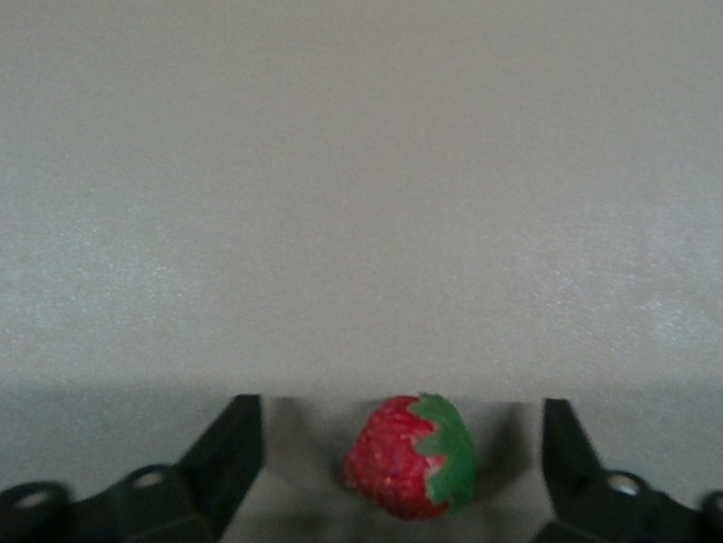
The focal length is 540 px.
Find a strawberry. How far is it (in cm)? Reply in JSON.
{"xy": [409, 463], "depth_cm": 12.7}
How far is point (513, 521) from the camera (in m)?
0.152
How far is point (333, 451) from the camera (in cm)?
15.3
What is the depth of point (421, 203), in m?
0.171
